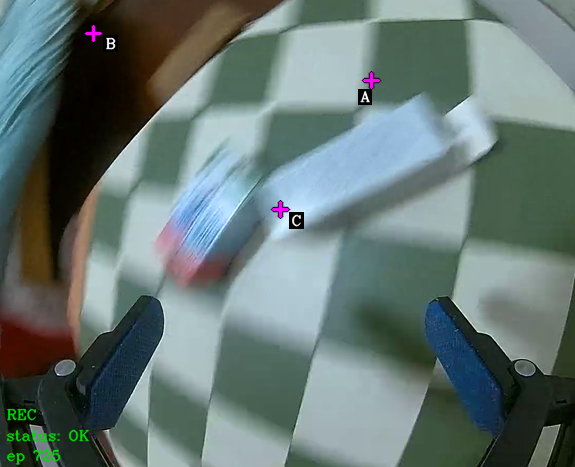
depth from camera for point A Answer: The distance between the lens and point A is 19.8 centimetres.
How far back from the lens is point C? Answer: The range from the camera to point C is 18.1 centimetres.
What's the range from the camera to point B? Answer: The camera sees point B at a depth of 156.0 centimetres.
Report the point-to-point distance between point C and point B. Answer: Going straight from point C to point B covers 231.0 centimetres.
